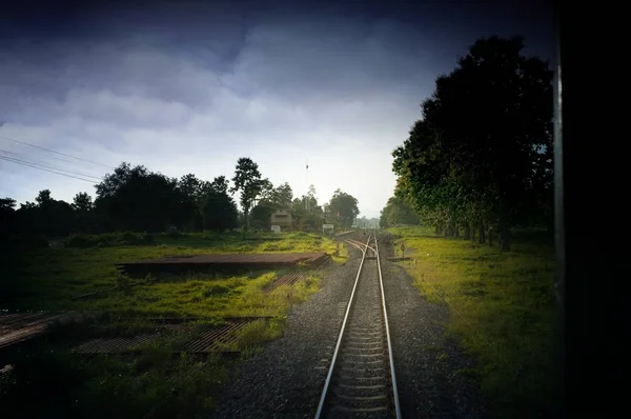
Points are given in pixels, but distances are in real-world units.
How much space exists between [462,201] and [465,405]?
16227mm

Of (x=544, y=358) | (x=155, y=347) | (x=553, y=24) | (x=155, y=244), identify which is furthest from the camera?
(x=155, y=244)

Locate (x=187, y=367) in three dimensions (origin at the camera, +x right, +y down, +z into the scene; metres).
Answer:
(-2.93, 3.63, 7.26)

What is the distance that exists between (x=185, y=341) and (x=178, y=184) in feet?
232

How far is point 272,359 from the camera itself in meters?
7.58

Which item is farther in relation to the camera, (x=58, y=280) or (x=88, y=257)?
(x=88, y=257)

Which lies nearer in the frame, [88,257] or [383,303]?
[383,303]

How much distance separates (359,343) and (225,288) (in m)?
9.28

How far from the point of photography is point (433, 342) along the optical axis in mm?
8305

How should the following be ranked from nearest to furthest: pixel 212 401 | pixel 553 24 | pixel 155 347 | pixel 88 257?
pixel 553 24, pixel 212 401, pixel 155 347, pixel 88 257

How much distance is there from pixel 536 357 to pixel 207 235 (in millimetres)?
55430

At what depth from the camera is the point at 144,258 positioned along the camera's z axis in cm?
2686

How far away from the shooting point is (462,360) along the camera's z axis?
7.21m

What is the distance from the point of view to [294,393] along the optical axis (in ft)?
19.7

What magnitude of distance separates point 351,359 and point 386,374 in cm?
105

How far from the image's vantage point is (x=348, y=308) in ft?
37.0

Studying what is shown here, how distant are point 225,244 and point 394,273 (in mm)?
29308

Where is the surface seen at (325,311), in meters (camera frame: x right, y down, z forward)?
(0.36, 3.69, 11.51)

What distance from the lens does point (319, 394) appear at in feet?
19.4

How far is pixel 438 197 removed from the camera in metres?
19.6

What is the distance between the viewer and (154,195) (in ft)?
216

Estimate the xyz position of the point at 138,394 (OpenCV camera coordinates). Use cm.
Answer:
(-337, 351, 601)

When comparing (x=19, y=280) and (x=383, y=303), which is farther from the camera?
(x=19, y=280)
